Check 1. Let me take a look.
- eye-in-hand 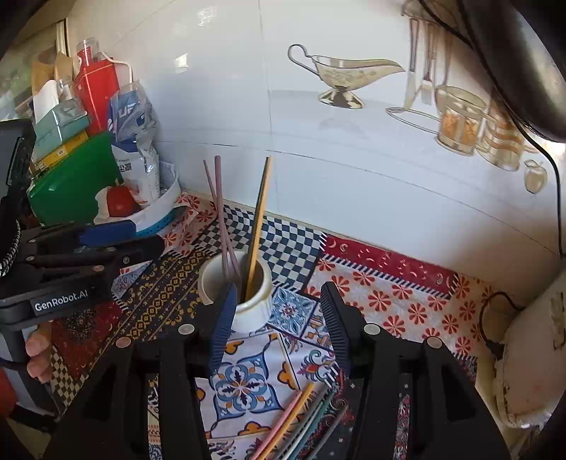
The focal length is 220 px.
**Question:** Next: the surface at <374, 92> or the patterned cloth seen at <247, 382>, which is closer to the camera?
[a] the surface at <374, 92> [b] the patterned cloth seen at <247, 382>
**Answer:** a

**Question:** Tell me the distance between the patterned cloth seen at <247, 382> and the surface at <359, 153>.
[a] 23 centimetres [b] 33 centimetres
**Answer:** b

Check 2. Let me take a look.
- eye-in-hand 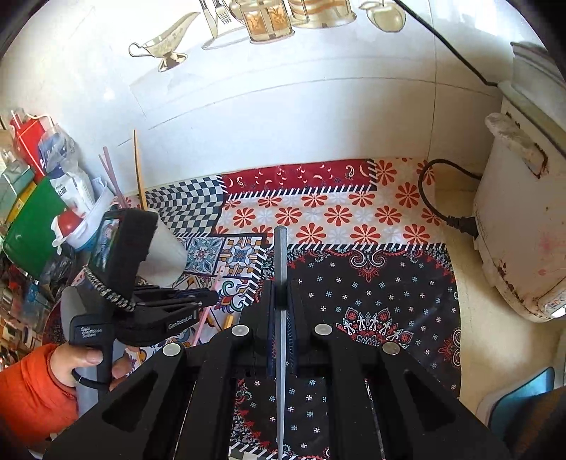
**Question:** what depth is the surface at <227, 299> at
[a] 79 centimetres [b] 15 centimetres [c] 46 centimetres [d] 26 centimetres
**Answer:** d

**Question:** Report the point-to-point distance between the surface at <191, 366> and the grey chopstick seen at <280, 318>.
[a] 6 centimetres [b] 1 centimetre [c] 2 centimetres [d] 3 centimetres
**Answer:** a

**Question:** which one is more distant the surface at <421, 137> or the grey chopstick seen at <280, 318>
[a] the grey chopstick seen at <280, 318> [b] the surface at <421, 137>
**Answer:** b

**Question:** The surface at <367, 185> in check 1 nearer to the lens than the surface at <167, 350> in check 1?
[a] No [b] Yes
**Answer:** a

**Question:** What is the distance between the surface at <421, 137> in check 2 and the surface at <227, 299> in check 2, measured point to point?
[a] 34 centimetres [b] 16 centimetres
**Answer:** a

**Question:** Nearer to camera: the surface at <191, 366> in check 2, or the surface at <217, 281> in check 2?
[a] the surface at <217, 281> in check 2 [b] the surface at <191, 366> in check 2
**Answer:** b

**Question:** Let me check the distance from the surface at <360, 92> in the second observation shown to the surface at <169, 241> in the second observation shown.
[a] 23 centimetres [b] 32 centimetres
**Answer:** b

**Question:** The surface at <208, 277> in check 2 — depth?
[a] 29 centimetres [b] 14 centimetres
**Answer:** a

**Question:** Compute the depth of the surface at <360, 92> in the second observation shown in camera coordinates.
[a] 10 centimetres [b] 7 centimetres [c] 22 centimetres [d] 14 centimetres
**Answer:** c

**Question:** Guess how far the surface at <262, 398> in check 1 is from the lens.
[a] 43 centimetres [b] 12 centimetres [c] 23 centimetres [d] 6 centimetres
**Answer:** c

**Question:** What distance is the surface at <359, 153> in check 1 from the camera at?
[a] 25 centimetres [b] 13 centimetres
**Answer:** a

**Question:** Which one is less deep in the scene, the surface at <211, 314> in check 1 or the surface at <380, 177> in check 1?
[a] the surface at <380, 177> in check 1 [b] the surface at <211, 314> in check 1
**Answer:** b

